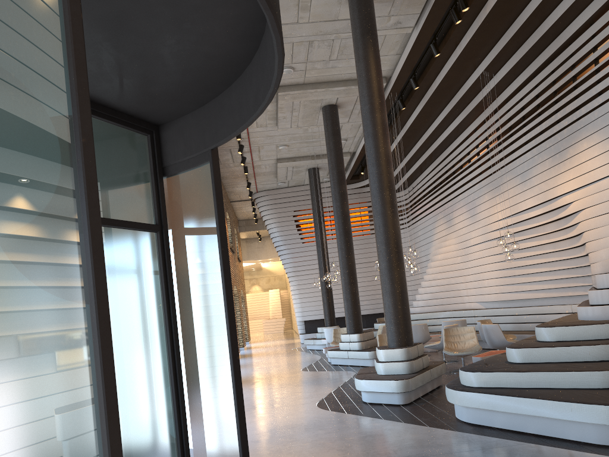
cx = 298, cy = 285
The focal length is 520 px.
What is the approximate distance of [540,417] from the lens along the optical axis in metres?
4.84

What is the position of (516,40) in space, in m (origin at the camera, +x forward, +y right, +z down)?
(9.01, 3.75, -4.21)

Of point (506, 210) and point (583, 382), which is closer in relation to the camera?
point (583, 382)

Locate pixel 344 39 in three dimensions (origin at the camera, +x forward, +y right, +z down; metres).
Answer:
(9.46, 0.82, -4.43)

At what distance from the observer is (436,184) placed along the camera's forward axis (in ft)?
52.2

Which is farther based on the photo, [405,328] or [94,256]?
[405,328]

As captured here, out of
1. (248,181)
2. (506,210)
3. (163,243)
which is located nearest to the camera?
(163,243)

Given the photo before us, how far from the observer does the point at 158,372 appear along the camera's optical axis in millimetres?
3274

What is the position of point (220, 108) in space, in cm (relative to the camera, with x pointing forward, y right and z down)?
(310, -46, -105)

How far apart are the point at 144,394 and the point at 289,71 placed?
874 centimetres

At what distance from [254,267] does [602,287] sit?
107ft

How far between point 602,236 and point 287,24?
597 cm

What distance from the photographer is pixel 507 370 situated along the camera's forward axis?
5.41m

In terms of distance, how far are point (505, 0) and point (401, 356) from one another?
5.69m

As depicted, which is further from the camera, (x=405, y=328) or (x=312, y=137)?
(x=312, y=137)

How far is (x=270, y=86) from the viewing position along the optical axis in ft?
8.00

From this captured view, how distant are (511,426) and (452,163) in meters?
10.7

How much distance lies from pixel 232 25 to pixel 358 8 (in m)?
6.17

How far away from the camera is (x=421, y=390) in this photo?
7331mm

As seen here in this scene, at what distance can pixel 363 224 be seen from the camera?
20.1 m

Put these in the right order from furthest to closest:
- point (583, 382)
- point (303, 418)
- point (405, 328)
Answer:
point (405, 328) → point (303, 418) → point (583, 382)

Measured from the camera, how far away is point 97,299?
95 centimetres

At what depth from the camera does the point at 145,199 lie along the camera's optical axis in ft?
11.0
